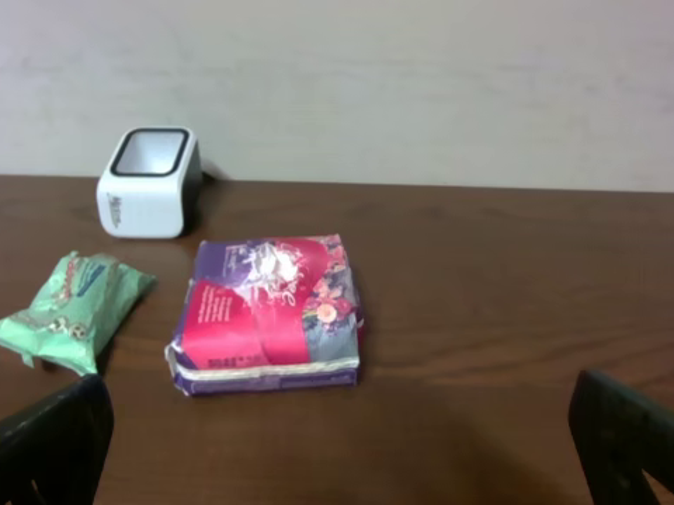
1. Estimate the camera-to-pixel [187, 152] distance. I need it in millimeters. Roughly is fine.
Its depth is about 492 millimeters.
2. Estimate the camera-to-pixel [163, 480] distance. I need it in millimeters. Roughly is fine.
Its depth is about 253 millimeters.
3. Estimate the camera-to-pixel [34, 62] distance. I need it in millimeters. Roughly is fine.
Its depth is about 535 millimeters.
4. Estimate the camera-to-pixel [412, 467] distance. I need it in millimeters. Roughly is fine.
Its depth is about 261 millimeters.
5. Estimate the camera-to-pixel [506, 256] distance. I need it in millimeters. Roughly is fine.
Its depth is about 461 millimeters.
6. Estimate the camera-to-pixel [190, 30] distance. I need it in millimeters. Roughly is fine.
Its depth is about 513 millimeters.
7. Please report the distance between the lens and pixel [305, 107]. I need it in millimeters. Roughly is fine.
Roughly 558 millimeters.
